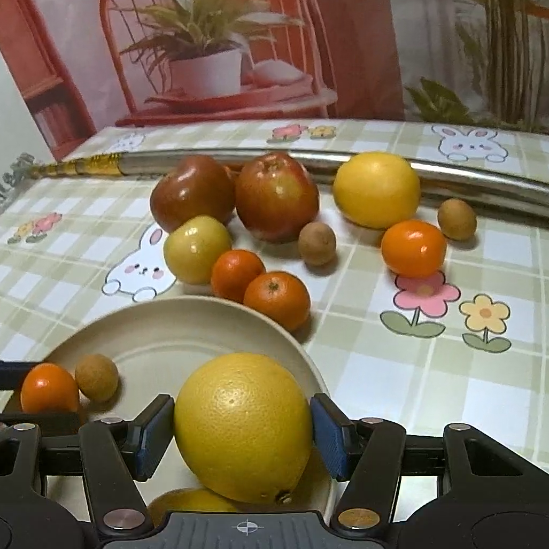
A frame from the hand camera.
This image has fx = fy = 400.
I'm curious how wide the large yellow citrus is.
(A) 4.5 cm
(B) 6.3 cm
(A)
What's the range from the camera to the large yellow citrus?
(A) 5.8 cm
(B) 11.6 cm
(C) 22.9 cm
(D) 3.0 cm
(B)
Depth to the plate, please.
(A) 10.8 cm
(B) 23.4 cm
(B)
